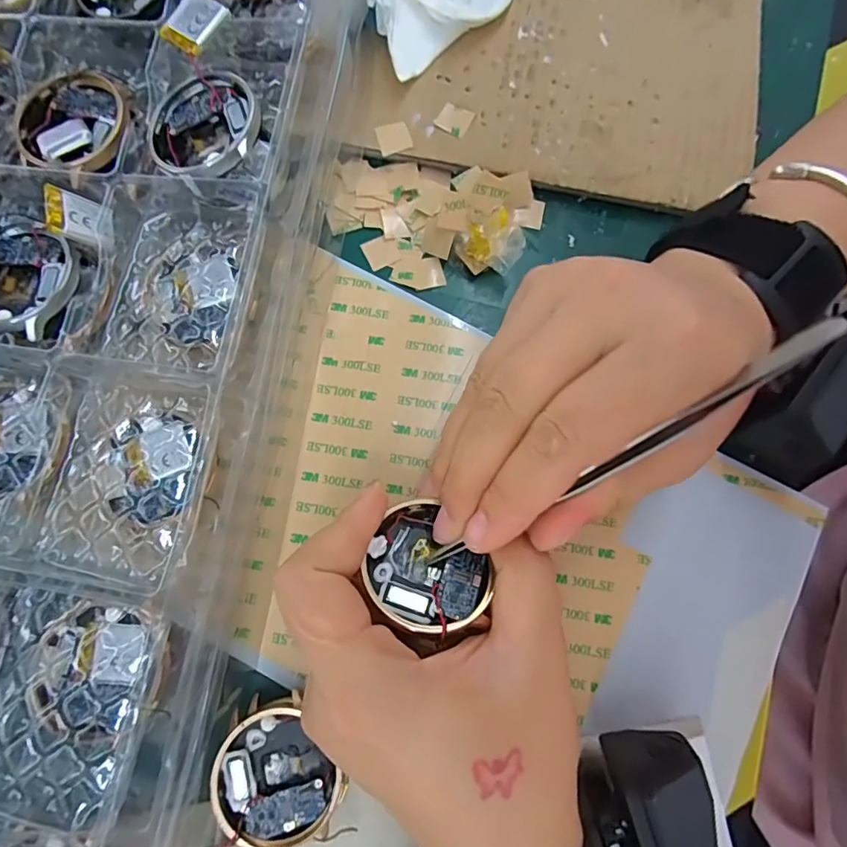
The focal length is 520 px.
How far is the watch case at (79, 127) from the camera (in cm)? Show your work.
Edge pixels: (16, 119), (130, 119)
Real size ≈ 4.5 cm
Size in the image = 130 − 16 = 114 px
Distance = focal length × real size ÷ size in the image = 520 × 4.5 ÷ 114 = 20.5 cm
